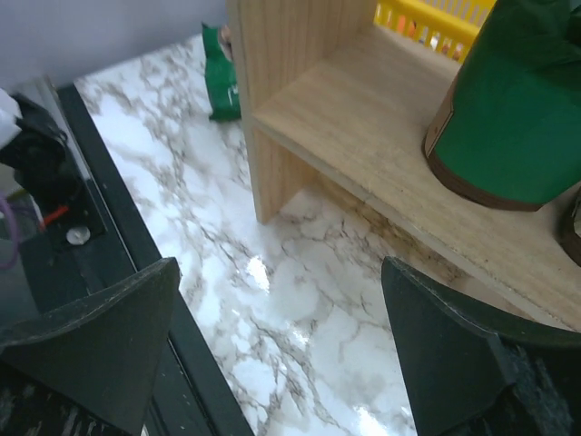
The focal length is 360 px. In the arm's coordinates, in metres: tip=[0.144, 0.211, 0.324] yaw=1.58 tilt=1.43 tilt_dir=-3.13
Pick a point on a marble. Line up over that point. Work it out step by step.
Marble: at (283, 295)
Spot straight below the gripper: (286, 378)
Gap right in the picture ~ -0.003 m
Gap up in the picture ~ 0.100 m
Picture right, in the arm's axes = (cos(yaw), sin(yaw)) = (cos(1.58), sin(1.58)) = (-0.009, 1.000)
Picture up, in the arm's axes = (-sin(yaw), cos(yaw)) = (-1.000, -0.009)
Move = gap right * picture right + gap up * picture up = -0.003 * (-0.009, 1.000) + 0.100 * (-1.000, -0.009) = (-0.100, -0.004) m
Target = tip + move = (0.144, 0.211) + (-0.100, -0.004) = (0.044, 0.207) m
Distance to move = sqrt((-0.100)**2 + (-0.004)**2) = 0.100 m
Lined up before moving (within 0.02 m)? 0.100 >= 0.02, so no
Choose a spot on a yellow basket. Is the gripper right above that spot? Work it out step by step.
Yellow basket: at (445, 24)
Spot straight below the gripper: (286, 378)
Gap right in the picture ~ 0.173 m
Gap up in the picture ~ 0.316 m
Picture right, in the arm's axes = (cos(yaw), sin(yaw)) = (cos(1.58), sin(1.58)) = (-0.009, 1.000)
Picture up, in the arm's axes = (-sin(yaw), cos(yaw)) = (-1.000, -0.009)
Move = gap right * picture right + gap up * picture up = 0.173 * (-0.009, 1.000) + 0.316 * (-1.000, -0.009) = (-0.318, 0.170) m
Target = tip + move = (0.144, 0.211) + (-0.318, 0.170) = (-0.174, 0.381) m
Distance to move = sqrt((-0.318)**2 + 0.170**2) = 0.361 m
Lined up (within 0.02 m)? 0.361 >= 0.02, so no
